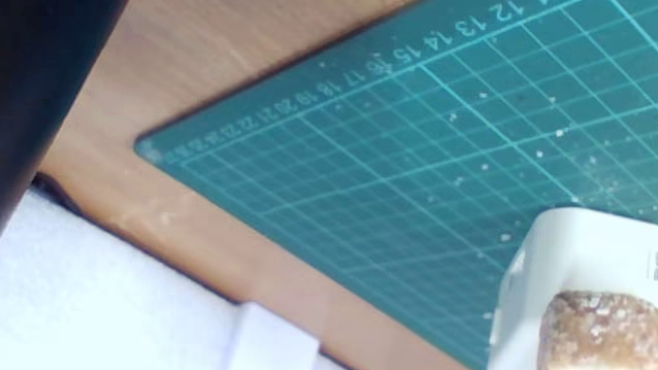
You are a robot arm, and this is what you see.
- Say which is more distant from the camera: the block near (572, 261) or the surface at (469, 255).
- The surface at (469, 255) is the more distant one.
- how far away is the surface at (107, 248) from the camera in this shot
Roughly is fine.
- That's 55cm.
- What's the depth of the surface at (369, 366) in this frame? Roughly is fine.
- 67cm from the camera.
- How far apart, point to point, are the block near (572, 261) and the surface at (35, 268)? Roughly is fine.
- Close to 35cm.
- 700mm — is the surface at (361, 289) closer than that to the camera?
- Yes.
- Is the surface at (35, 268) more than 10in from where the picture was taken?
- Yes.
